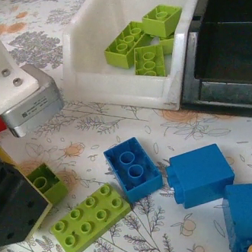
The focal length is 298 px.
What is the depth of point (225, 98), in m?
0.250
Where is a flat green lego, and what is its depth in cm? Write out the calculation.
Location: (90, 220)
Endpoints: (60, 244), (119, 195)
Span in pixels = √((119 − 60)² + (244 − 195)²) = 77 px
True span ≈ 6.2 cm
Distance from the camera = focal length × true span ÷ span in pixels = 298 × 6.2 ÷ 77 = 24.0 cm
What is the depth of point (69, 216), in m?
0.246
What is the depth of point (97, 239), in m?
0.243
